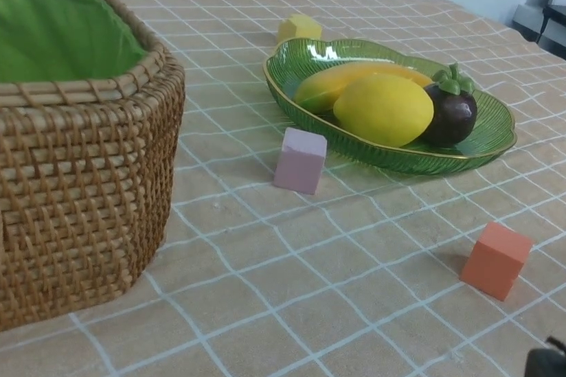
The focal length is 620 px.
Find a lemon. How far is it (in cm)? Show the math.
Position in the image: (382, 109)
Opposite edges: (340, 96), (430, 121)
Apparent size = sqrt((430 - 340)^2 + (121 - 96)^2) = 93 px
True size ≈ 8.3 cm
Distance = focal length * true size / apparent size = 620 * 8.3 / 93 = 55.3 cm
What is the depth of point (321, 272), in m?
0.416
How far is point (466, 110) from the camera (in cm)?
56.9
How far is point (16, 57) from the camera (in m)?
0.383
